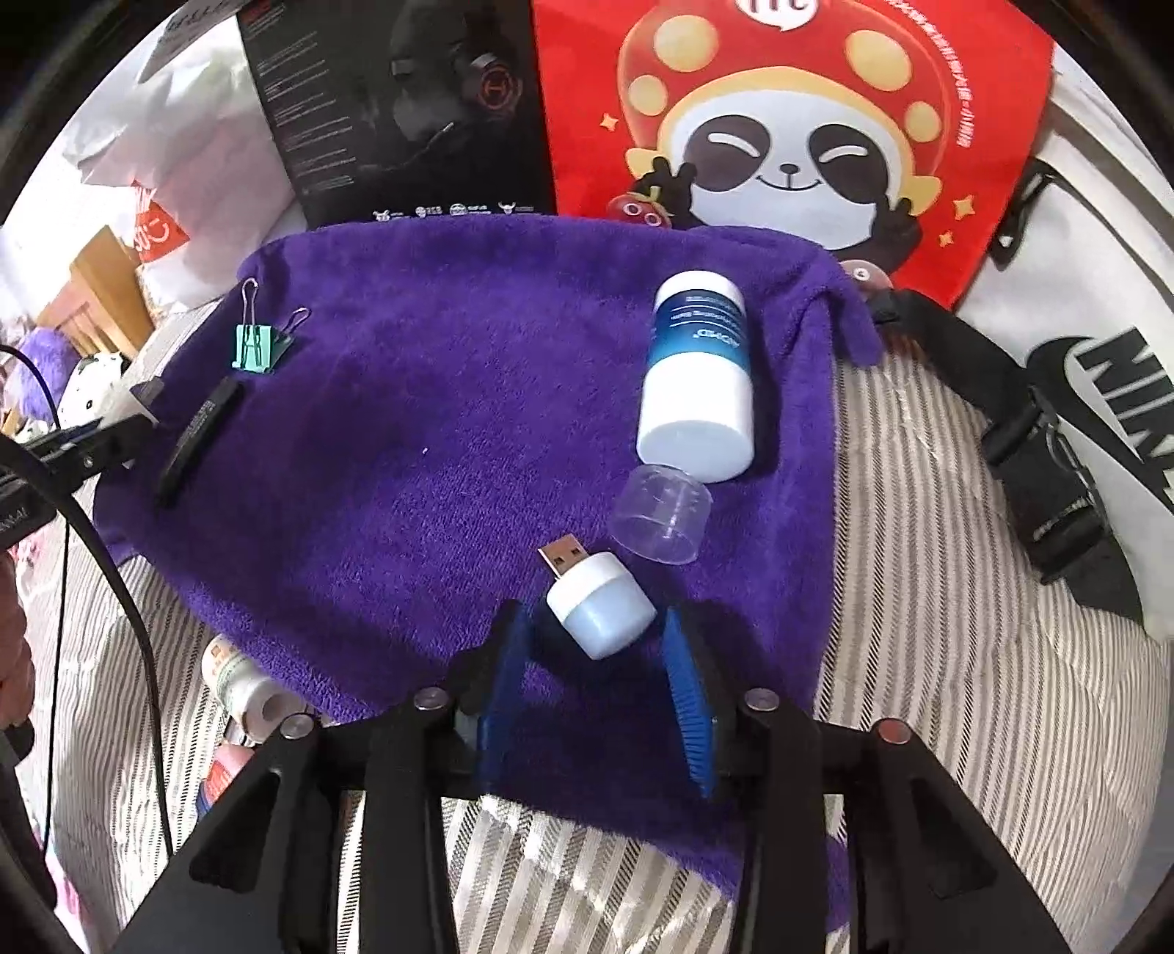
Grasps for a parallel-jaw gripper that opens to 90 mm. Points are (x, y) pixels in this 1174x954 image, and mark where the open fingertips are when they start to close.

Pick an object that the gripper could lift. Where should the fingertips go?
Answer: [[582, 505], [734, 548]]

